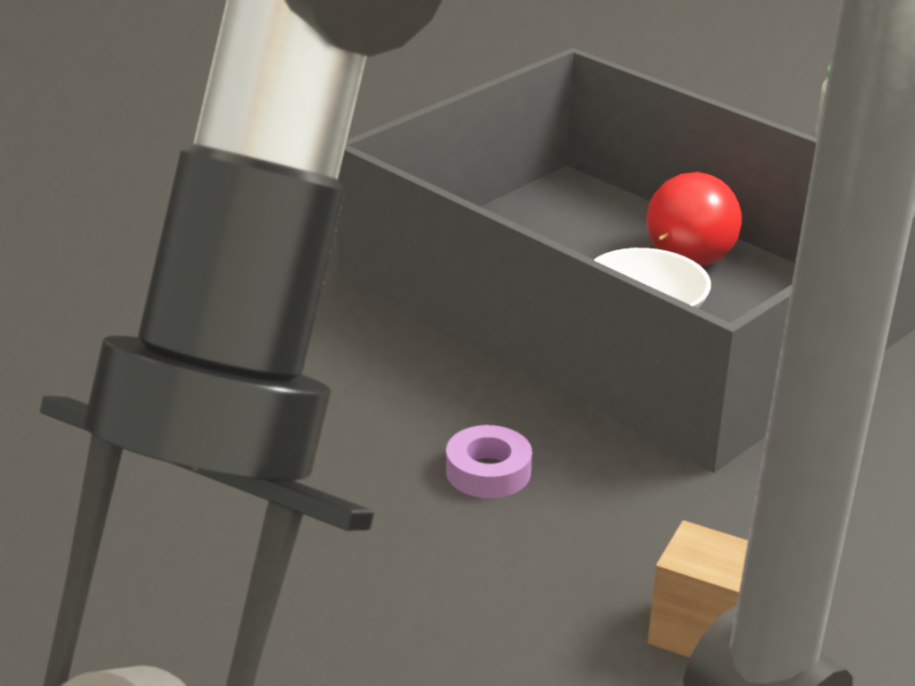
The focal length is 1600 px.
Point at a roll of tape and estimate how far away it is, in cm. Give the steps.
Position in the image: (489, 474)
Endpoints: (446, 461), (531, 461)
Span in the image = 531 − 446 = 85 px
Physical span ≈ 6.0 cm
Depth = focal length × physical span / span in the image = 1600 × 6.0 / 85 = 112.9 cm
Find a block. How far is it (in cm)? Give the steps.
Position in the image: (694, 586)
Endpoints: (675, 652), (713, 530)
Span in the image = √((713 − 675)² + (652 − 530)²) = 128 px
Physical span ≈ 8.0 cm
Depth = focal length × physical span / span in the image = 1600 × 8.0 / 128 = 100.0 cm
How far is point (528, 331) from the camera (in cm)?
122.8
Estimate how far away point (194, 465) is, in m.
0.45
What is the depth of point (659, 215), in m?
1.35
